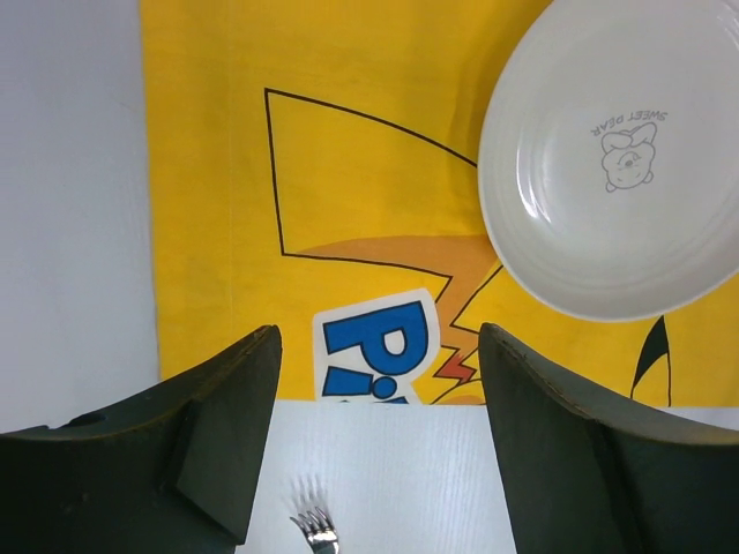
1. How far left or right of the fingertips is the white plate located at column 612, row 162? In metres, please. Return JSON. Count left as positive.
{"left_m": -0.136}
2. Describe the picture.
Between two dark gripper fingers, a white plate rests on a yellow cartoon-printed mat, with a fork on the white surface nearby.
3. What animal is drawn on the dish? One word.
Bear
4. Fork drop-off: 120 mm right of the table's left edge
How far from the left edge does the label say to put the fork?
120 mm
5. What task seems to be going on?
The gripper seems to be setting or clearing a table.
